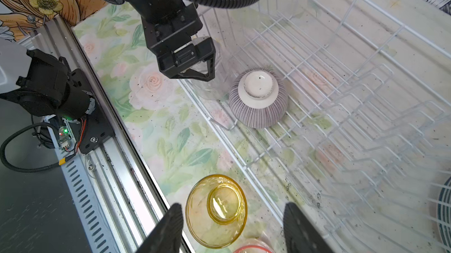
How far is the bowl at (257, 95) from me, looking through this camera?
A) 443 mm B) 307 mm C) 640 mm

B

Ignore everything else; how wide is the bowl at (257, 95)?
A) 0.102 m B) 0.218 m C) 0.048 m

A

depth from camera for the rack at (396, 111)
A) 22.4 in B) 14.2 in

B

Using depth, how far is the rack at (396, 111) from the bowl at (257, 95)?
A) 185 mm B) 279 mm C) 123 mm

B

